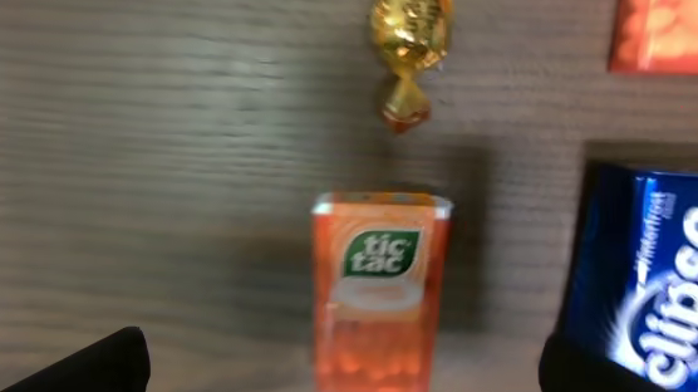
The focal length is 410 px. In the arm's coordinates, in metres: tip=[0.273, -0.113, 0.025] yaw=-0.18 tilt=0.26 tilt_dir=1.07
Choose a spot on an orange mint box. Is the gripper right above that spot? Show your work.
Orange mint box: pixel (379, 293)
Spot straight below the gripper: (335, 320)
Offset right in the picture ≈ 0.013 m
Offset up in the picture ≈ 0.008 m
Picture right, in the arm's axes = (cos(yaw), sin(yaw)) = (cos(-0.18), sin(-0.18)) = (0.984, -0.179)
Picture up, in the arm's axes = (-sin(yaw), cos(yaw)) = (0.179, 0.984)
Move = offset right × picture right + offset up × picture up = 0.013 × (0.984, -0.179) + 0.008 × (0.179, 0.984) = (0.014, 0.006) m
New position = tip + move = (0.273, -0.113) + (0.014, 0.006) = (0.287, -0.107) m
Distance to move = √(0.014² + 0.006²) = 0.015 m
Lined up (within 0.02 m)? 0.015 < 0.02, so yes
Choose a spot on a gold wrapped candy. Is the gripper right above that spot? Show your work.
Gold wrapped candy: pixel (409, 43)
Spot straight below the gripper: (335, 320)
Offset right in the picture ≈ 0.019 m
Offset up in the picture ≈ 0.074 m
Picture right, in the arm's axes = (cos(yaw), sin(yaw)) = (cos(-0.18), sin(-0.18)) = (0.984, -0.179)
Picture up, in the arm's axes = (-sin(yaw), cos(yaw)) = (0.179, 0.984)
Move = offset right × picture right + offset up × picture up = 0.019 × (0.984, -0.179) + 0.074 × (0.179, 0.984) = (0.032, 0.069) m
New position = tip + move = (0.273, -0.113) + (0.032, 0.069) = (0.305, -0.044) m
Distance to move = √(0.032² + 0.069²) = 0.076 m
Lined up (within 0.02 m)? 0.076 ≥ 0.02, so no
